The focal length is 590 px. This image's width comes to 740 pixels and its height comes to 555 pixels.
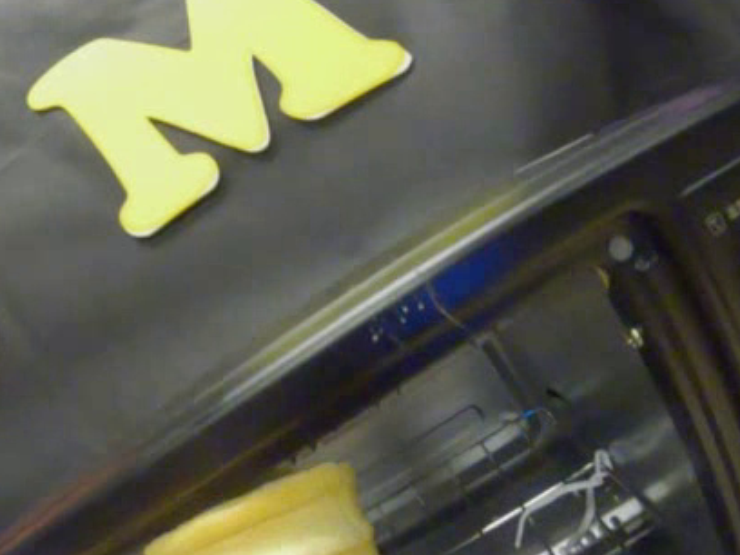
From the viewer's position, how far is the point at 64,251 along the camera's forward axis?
54.9cm

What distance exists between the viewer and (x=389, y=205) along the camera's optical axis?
53.8cm

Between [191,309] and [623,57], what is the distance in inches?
21.19

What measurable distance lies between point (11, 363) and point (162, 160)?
0.921 ft

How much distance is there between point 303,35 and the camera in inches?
22.96

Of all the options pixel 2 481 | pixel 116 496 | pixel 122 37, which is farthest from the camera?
pixel 122 37

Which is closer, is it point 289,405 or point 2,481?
point 289,405

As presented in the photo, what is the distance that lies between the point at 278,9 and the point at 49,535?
2.120 feet

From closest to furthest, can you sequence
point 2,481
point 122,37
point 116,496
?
point 116,496, point 2,481, point 122,37

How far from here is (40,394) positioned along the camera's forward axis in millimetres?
521

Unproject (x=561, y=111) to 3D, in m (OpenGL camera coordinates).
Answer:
(0.185, 0.199, -0.549)

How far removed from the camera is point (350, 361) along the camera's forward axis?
9.6 cm

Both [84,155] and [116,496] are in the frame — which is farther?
[84,155]

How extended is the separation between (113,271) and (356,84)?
31.3 cm

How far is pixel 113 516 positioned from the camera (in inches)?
3.67

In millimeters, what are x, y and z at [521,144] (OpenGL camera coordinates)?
(141, 152, -542)

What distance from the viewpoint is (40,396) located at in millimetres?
520

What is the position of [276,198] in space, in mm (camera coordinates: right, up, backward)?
(-84, 87, -547)

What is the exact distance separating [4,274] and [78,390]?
17.2cm

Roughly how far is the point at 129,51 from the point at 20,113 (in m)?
0.147

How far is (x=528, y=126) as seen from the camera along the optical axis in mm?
546

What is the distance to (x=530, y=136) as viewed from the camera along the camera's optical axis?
0.544 metres

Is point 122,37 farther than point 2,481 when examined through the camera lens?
Yes
